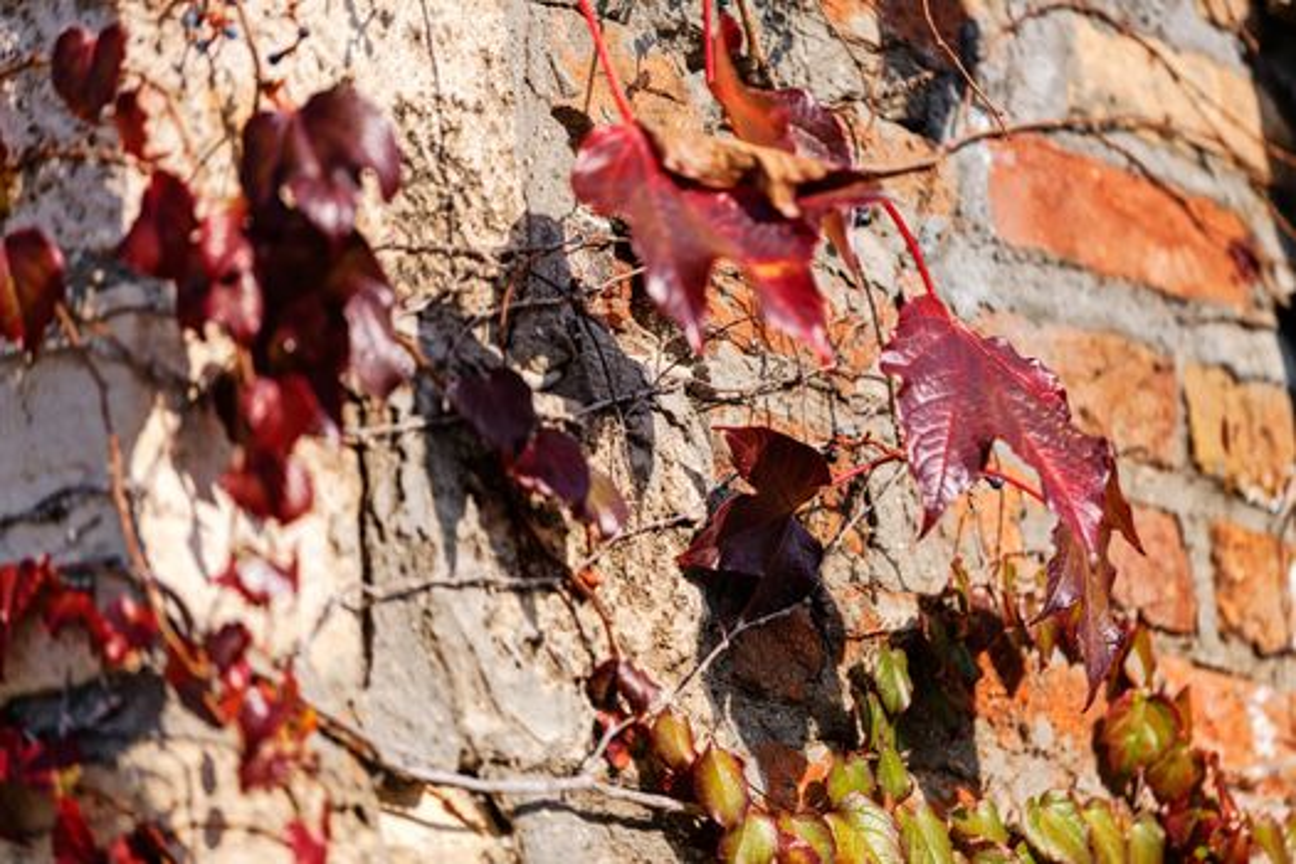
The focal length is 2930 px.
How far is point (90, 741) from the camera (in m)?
1.321
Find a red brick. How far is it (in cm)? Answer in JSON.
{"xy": [1117, 223], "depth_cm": 187.0}
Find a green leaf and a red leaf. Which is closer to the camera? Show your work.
Green leaf: at (1139, 731), depth ≈ 172.9 cm
Red leaf: at (986, 413), depth ≈ 148.6 cm
Depths: 148.6 < 172.9
Closer to the camera: red leaf
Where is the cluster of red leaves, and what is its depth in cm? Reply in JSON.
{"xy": [285, 285], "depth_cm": 133.1}
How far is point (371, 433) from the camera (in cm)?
140.5
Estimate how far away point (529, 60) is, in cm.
153.1
